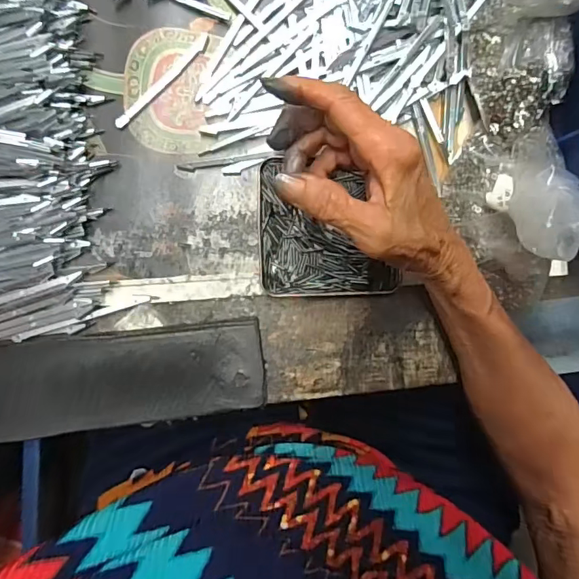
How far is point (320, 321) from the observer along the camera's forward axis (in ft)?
1.094

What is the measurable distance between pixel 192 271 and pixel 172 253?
0.019 metres

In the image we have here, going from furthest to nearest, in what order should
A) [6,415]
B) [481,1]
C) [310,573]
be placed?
[6,415]
[481,1]
[310,573]

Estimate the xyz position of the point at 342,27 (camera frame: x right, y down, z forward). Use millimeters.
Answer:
(37, -181, 295)

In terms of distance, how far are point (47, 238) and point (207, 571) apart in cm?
21.5

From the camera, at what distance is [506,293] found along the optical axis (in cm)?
31.4

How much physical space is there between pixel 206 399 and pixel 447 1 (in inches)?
12.49

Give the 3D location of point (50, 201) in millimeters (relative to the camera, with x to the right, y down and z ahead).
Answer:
(-157, -60, 305)

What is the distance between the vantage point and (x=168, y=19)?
1.023 ft

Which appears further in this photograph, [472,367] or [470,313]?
[472,367]

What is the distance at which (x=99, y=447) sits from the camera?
0.451 metres

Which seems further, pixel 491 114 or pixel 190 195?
pixel 190 195

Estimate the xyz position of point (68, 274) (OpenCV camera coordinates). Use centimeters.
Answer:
(-14.7, -1.3, 31.8)

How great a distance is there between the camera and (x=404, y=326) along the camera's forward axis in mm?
335

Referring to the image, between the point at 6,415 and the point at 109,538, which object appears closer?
the point at 109,538

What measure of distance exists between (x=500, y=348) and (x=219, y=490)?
195mm

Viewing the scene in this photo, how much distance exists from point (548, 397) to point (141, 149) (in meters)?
0.309

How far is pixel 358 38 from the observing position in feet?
0.973

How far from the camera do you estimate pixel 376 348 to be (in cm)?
33.5

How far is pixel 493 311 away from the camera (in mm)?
274

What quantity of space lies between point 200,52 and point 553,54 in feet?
0.773

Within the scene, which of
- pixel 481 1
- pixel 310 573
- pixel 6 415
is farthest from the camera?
pixel 6 415

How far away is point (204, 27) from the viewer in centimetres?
31.4
